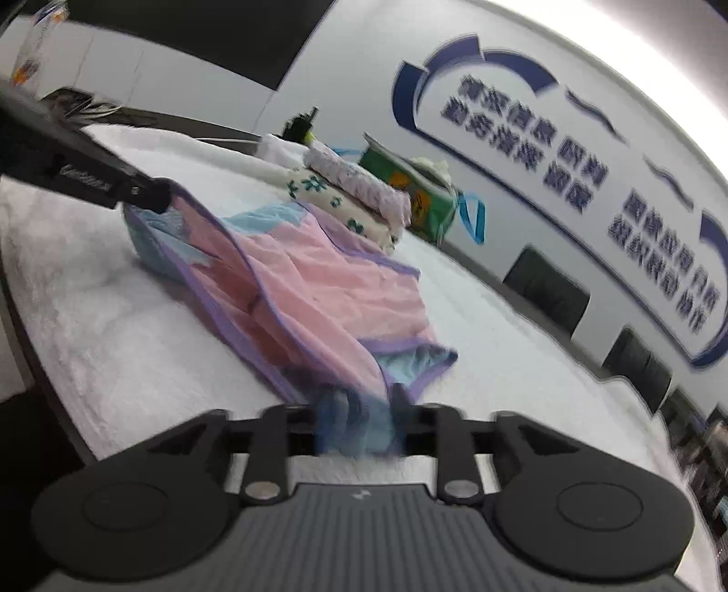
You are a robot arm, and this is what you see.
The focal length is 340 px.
The surface at (580, 329) is more remote from the camera than the surface at (524, 573) by 229 cm.
The direct distance between the surface at (121, 317) and the surface at (580, 329) works out to 287 cm.
Looking at the surface at (569, 392) and the surface at (488, 105), the one further back is the surface at (488, 105).
The camera is separated from the surface at (121, 317) by 14 cm.
When the surface at (169, 378) and the surface at (499, 258) are compared by camera distance, the farther is the surface at (499, 258).
The real-world distance between the surface at (499, 258) and the surface at (488, 105) is approximately 126 cm.
The surface at (569, 392) and the surface at (524, 573) are 51 cm apart.
